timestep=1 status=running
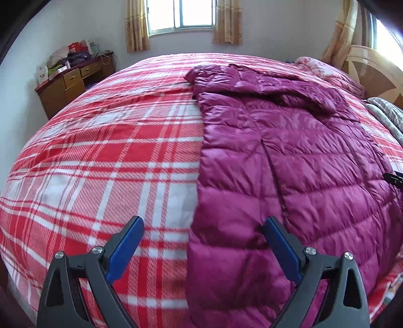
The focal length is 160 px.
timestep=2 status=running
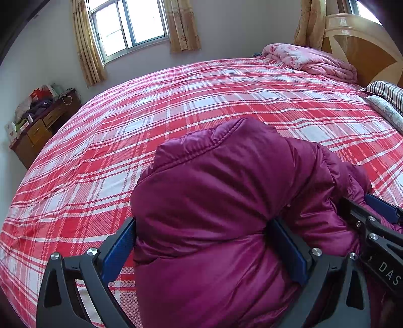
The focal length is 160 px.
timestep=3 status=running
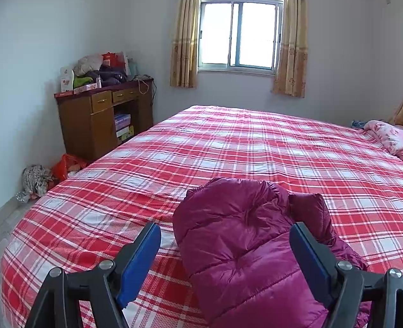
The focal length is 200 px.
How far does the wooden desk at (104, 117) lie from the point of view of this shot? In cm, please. 155.0 centimeters.
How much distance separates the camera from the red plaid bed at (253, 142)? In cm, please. 78.0 centimeters.
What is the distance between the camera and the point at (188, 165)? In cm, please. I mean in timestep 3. 58.2 centimeters.
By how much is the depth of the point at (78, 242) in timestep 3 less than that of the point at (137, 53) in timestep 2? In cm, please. 105.9 centimeters.
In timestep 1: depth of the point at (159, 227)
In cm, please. 11.7 centimeters.
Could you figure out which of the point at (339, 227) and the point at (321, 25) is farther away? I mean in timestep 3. The point at (321, 25).
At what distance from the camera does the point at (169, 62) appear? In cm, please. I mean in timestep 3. 218.5 centimeters.
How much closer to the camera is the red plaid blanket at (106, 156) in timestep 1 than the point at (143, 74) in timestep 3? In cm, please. 214.5 centimeters.
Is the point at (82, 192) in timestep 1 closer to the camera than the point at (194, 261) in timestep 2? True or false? False.
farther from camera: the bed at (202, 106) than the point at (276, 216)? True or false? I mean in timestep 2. True.
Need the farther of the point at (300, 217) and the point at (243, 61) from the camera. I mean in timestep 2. The point at (243, 61).
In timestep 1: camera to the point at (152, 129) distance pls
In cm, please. 20.1 centimeters.
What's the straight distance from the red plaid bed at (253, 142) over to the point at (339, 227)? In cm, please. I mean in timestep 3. 51.0 centimeters.
